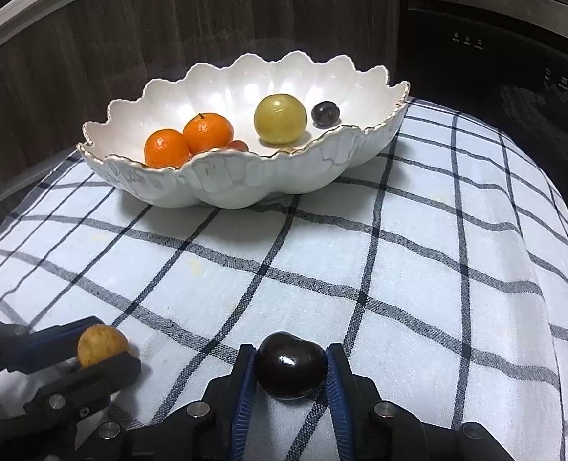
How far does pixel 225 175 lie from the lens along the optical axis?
148mm

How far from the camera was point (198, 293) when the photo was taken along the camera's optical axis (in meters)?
0.161

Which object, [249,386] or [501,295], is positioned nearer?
[249,386]

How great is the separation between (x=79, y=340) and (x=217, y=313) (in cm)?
7.4

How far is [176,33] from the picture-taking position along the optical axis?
1.502 feet

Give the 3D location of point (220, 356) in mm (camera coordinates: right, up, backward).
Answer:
(-30, -59, -130)

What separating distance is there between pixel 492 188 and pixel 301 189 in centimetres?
16.3

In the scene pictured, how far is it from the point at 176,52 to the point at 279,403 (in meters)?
0.598

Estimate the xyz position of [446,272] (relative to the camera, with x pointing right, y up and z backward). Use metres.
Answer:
(0.093, -0.022, -0.154)

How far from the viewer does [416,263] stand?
0.530 feet

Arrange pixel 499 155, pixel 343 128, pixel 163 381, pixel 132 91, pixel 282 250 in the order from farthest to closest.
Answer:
pixel 132 91 → pixel 499 155 → pixel 282 250 → pixel 343 128 → pixel 163 381

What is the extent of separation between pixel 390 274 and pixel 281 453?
108 mm

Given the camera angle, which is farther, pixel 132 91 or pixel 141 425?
pixel 132 91

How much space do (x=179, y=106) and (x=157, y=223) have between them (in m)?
0.186

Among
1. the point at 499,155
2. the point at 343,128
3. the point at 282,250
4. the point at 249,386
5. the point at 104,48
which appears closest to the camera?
the point at 249,386

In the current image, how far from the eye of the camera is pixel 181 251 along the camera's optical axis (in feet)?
0.615

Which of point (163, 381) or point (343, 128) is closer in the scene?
point (163, 381)

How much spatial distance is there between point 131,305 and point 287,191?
0.116 meters

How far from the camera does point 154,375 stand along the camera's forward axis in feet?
0.405

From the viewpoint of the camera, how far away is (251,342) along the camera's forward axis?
0.444ft

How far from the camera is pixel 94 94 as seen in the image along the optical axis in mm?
474

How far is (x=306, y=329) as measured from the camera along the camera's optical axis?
0.454 ft

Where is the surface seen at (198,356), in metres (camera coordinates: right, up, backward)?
(-0.042, -0.059, -0.131)
